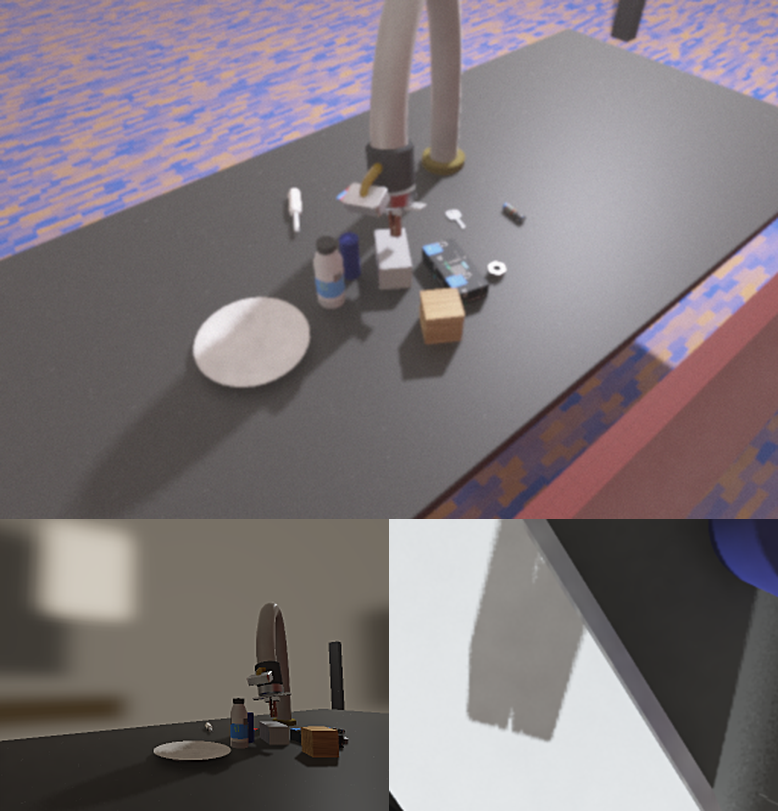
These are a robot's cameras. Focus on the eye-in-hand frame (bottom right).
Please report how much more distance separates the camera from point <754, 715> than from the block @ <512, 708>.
roughly 4.8 cm
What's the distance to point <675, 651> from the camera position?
roughly 16.3 cm
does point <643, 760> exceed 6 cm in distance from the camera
yes
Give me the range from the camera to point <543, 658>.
roughly 11.6 cm
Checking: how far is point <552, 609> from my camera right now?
roughly 11.4 cm
